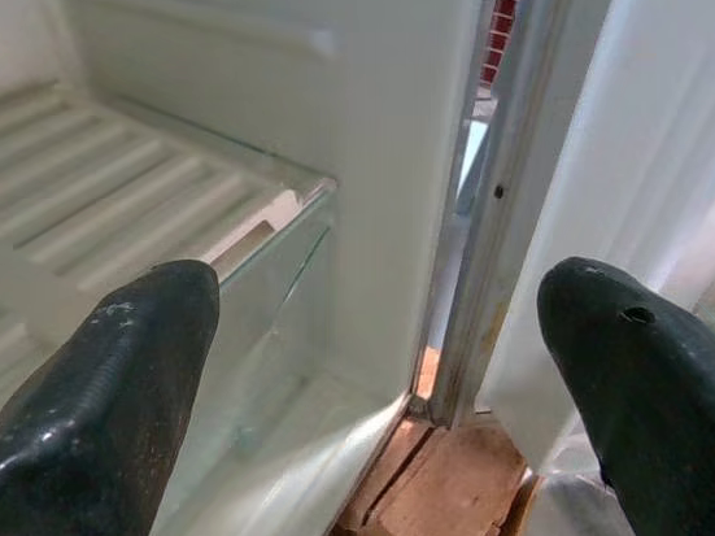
proximity winner pixel [710, 535] vs pixel [479, 188] ... pixel [710, 535]
further back: pixel [353, 479] or pixel [522, 146] ... pixel [353, 479]
farther object (pixel [501, 230] | pixel [186, 418]) ... pixel [501, 230]
pixel [39, 374] distance from lens (millimetres) ... 63
pixel [39, 374] to pixel [501, 230] straight line (millimetres) ... 313
